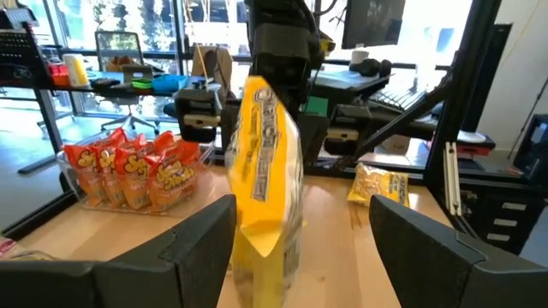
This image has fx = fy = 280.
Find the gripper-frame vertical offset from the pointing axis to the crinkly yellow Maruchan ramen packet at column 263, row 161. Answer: 0.2 centimetres up
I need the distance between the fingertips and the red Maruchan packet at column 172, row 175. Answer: 43.7 centimetres
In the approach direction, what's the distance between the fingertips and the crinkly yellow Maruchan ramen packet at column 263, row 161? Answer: 4.4 centimetres
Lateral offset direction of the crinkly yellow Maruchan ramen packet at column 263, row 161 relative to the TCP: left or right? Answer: left
